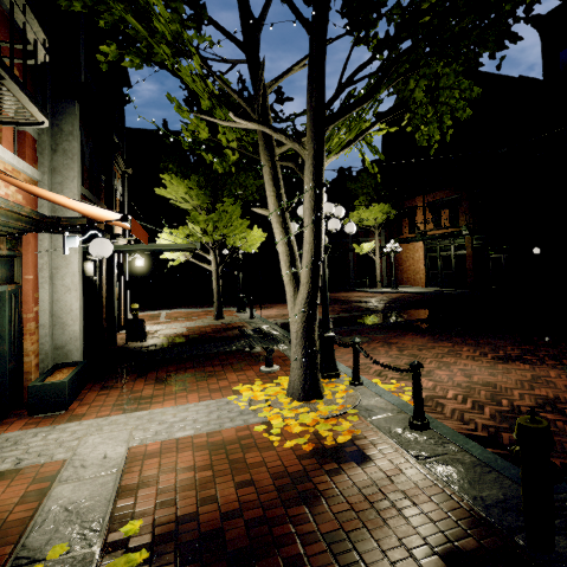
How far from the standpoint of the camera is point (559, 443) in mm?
4720

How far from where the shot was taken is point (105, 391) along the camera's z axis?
7.91 meters

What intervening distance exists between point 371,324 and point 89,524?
1141cm

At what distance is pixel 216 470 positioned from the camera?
463 centimetres

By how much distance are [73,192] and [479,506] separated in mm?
8689

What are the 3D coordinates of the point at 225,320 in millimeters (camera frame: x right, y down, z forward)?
(-2312, 1433, 16421)

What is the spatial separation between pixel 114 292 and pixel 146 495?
9014 millimetres

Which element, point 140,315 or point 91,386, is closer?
point 91,386

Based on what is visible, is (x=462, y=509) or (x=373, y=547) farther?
(x=462, y=509)

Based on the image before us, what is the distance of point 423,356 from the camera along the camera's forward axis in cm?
922

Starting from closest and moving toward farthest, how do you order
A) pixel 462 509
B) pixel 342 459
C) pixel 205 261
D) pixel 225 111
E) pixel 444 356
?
pixel 462 509
pixel 342 459
pixel 225 111
pixel 444 356
pixel 205 261

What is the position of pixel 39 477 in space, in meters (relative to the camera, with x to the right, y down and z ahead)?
(-2.72, 2.16, 4.86)

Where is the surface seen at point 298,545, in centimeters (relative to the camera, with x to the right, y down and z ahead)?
(16, 212, 335)

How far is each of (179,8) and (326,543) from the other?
24.6 ft

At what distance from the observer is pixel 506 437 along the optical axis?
4.99 m

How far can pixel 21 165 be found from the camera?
6798 mm

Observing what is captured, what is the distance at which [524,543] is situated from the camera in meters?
3.03

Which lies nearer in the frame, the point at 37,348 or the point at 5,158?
the point at 5,158

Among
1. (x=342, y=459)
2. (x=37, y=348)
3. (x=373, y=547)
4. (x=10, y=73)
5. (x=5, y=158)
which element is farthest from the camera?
(x=37, y=348)

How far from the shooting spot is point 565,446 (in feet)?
15.2

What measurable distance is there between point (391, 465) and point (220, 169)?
6443 millimetres

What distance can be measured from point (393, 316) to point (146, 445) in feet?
40.0

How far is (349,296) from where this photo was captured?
84.6 ft
